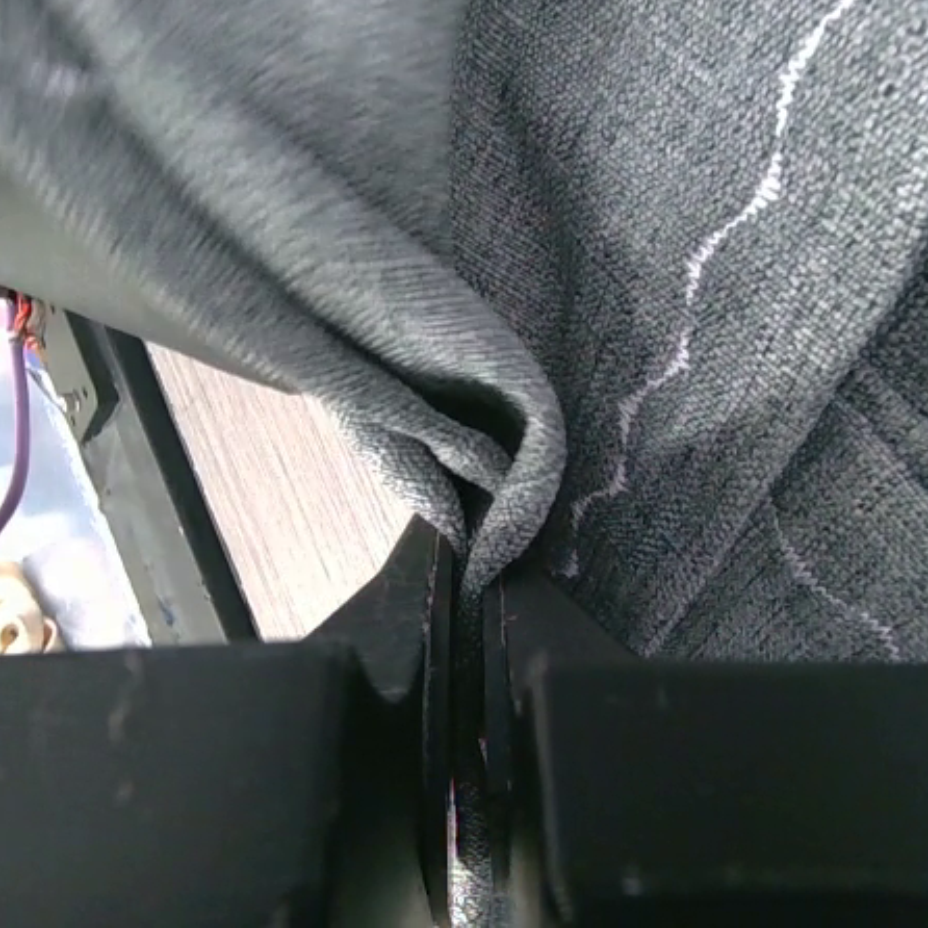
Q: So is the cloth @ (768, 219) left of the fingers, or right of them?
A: Right.
